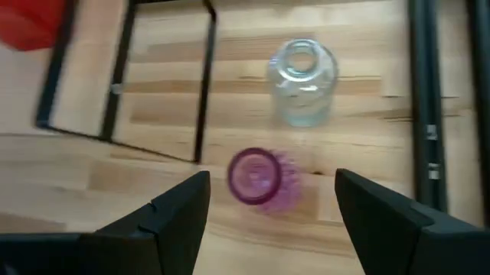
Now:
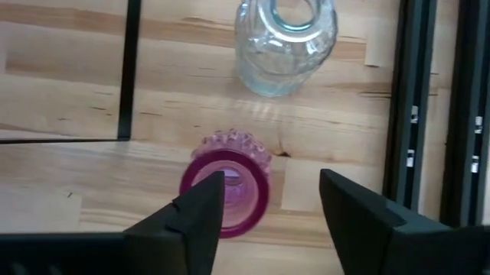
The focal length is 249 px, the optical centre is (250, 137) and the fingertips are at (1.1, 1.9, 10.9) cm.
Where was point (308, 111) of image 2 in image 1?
[337, 136]
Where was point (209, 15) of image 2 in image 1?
[256, 73]
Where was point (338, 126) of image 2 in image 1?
[365, 148]
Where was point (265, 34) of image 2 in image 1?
[284, 80]
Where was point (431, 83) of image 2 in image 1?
[446, 105]
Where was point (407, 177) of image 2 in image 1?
[432, 189]
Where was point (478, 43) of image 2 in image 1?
[486, 70]
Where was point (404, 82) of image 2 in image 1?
[418, 106]
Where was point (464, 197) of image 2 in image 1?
out of view
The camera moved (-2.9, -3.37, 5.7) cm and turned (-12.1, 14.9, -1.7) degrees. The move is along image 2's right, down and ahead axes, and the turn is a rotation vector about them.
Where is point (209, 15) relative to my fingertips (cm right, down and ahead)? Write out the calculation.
In image 1: (256, 73)
Lens distortion: small
Without the rotation = (256, 73) rotated by (12.1, -14.9, 1.7) degrees = (191, 9)
Parallax in x = 191 − 209 = -18 px
Pixels from centre = 191 − 250 = -59 px
Depth = (focal length × move right − pixels from centre × move ahead) / parallax = (249 × (-2.9) − (-59) × 5.7) / (-18) = (-722.1 − (-336.3)) / (-18) = -385.8 / (-18) = 21.4 cm
Right of the camera = (x − centre x) × depth / focal length = (209 − 250) × 21.4 / 249 = -3.5 cm
Down from the camera = (y − centre y) × depth / focal length = (15 − 137) × 21.4 / 249 = -10.5 cm
Offset = (right, down, depth) − fingertips = (-3.5, -10.5, 21.4) − (1.1, 1.9, 10.9) = (-4.6, -12.4, 10.5) cm
Would closing now pinch that exact spot? no
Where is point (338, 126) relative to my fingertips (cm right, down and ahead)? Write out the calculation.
In image 1: (365, 148)
Lens distortion: small
Without the rotation = (365, 148) rotated by (12.1, -14.9, 1.7) degrees = (294, 98)
Parallax in x = 294 − 338 = -44 px
Pixels from centre = 294 − 250 = 44 px
Depth = (focal length × move right − pixels from centre × move ahead) / parallax = (249 × (-2.9) − 44 × 5.7) / (-44) = (-722.1 − 250.8) / (-44) = -972.9 / (-44) = 22.1 cm
Right of the camera = (x − centre x) × depth / focal length = (338 − 250) × 22.1 / 249 = 7.8 cm
Down from the camera = (y − centre y) × depth / focal length = (126 − 137) × 22.1 / 249 = -1.0 cm
Offset = (right, down, depth) − fingertips = (7.8, -1.0, 22.1) − (1.1, 1.9, 10.9) = (6.7, -2.9, 11.2) cm
Would closing now pinch that exact spot? no
